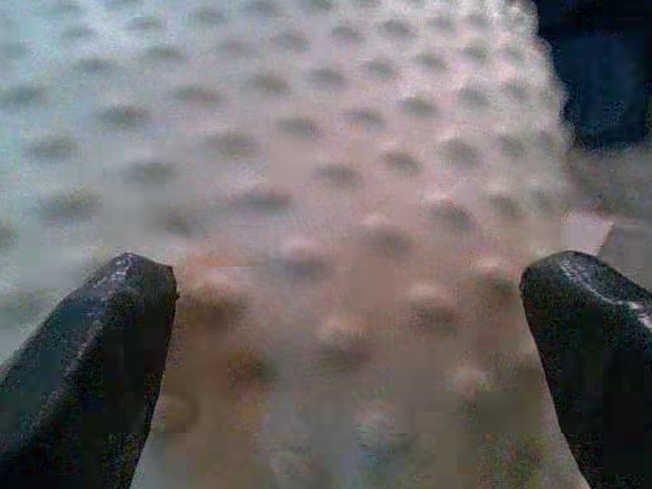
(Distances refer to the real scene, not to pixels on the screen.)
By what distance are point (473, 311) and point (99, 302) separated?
0.07 metres

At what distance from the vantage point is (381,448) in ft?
0.32

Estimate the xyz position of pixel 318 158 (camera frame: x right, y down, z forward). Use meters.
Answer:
(-0.002, -0.020, 0.124)

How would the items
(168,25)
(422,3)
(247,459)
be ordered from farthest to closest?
1. (422,3)
2. (168,25)
3. (247,459)

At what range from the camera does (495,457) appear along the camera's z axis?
0.10 meters

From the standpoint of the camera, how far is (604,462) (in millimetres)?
77

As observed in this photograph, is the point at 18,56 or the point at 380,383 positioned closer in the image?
the point at 380,383

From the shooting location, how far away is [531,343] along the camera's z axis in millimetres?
107

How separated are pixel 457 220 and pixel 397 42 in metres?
0.07

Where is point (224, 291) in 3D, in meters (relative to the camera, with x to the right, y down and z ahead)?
(-0.020, 0.009, 0.103)

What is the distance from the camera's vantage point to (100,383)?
0.07 meters

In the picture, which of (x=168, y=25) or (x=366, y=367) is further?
(x=168, y=25)

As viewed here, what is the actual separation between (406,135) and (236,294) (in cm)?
6.1

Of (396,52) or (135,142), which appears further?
(396,52)

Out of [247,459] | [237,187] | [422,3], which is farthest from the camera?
[422,3]

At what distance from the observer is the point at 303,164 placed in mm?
122

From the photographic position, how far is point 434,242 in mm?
116

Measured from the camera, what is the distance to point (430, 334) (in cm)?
10.5

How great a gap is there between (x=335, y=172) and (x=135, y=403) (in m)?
0.07

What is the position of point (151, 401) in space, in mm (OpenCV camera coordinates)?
(-28, 25, 83)

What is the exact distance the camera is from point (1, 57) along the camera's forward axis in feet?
0.42

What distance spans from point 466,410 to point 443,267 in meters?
0.03

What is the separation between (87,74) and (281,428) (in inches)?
3.75
